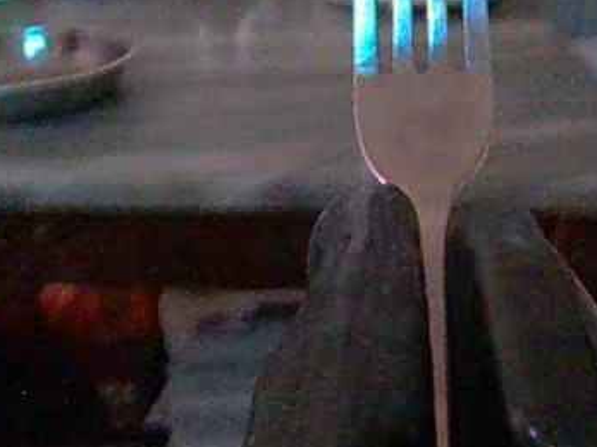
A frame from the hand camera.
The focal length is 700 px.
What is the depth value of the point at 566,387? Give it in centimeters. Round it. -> 6 cm
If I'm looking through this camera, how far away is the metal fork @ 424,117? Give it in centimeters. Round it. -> 11 cm
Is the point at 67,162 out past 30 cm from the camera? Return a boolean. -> true
